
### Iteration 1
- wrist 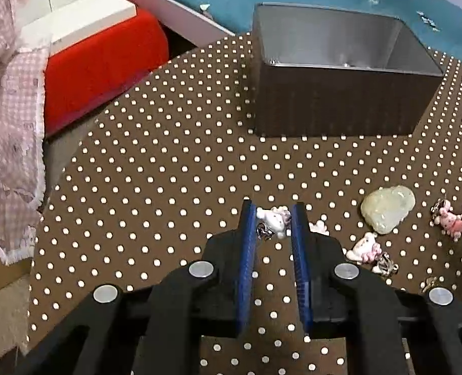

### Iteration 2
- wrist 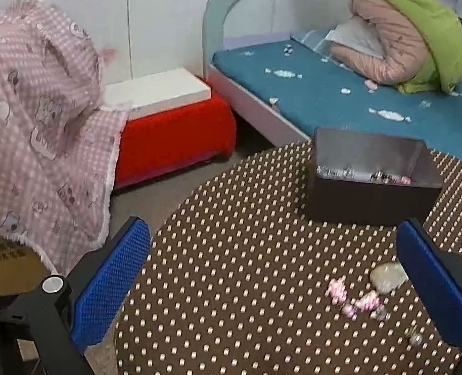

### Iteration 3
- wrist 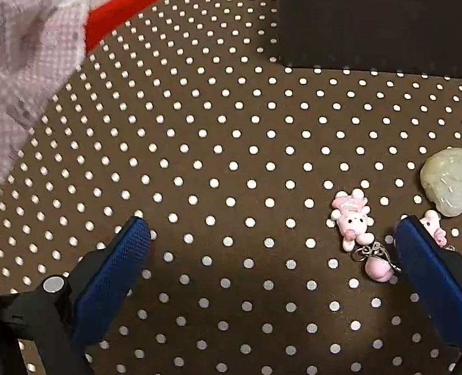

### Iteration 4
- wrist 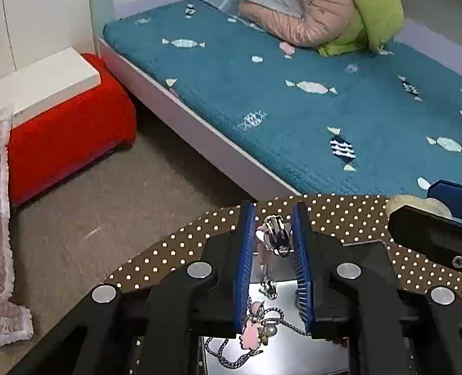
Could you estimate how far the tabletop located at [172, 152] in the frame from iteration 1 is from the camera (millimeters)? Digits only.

227

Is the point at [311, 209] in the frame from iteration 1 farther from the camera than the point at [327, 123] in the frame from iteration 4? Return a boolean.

False

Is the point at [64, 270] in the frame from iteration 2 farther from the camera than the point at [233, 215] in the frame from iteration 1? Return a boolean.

True

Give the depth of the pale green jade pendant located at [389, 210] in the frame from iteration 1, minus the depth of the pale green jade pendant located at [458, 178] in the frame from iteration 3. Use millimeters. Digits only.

79

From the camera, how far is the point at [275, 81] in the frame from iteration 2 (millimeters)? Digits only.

1247

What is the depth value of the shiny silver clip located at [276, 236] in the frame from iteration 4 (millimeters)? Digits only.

134

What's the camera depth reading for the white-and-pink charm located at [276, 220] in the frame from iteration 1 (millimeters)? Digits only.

125

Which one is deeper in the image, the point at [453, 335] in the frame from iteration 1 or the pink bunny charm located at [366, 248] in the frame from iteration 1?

pink bunny charm located at [366, 248] in the frame from iteration 1

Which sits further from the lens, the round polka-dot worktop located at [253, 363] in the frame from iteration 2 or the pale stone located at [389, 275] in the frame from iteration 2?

pale stone

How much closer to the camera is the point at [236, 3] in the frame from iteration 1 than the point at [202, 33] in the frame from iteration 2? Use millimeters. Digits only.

481

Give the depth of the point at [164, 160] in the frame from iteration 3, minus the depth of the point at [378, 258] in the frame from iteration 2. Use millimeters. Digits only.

-148

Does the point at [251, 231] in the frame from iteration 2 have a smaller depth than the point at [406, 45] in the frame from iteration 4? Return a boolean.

True

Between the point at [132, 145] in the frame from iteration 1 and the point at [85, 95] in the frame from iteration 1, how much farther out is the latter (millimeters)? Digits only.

827

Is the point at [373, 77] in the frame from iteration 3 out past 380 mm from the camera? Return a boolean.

False

